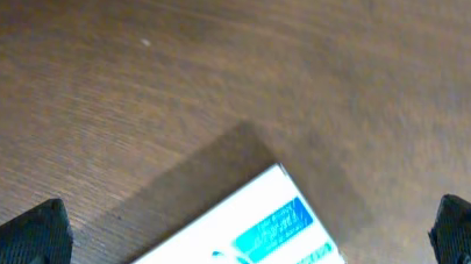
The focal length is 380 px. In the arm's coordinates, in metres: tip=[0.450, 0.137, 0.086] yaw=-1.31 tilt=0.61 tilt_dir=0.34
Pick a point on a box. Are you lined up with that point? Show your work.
Box: pixel (256, 247)
Spot straight below the gripper: (262, 185)
Error right in the picture ≈ -0.003 m
Error up in the picture ≈ -0.026 m
Picture right, in the arm's axes = (cos(yaw), sin(yaw)) = (cos(-1.31), sin(-1.31)) = (0.258, -0.966)
Picture up, in the arm's axes = (-sin(yaw), cos(yaw)) = (0.966, 0.258)
Move = error right × picture right + error up × picture up = -0.003 × (0.258, -0.966) + (-0.026) × (0.966, 0.258) = (-0.026, -0.004) m
Target = tip + move = (0.450, 0.137) + (-0.026, -0.004) = (0.424, 0.133) m
Length of the move = √((-0.026)² + (-0.004)²) = 0.026 m
Lined up (within 0.02 m)? 0.026 ≥ 0.02, so no
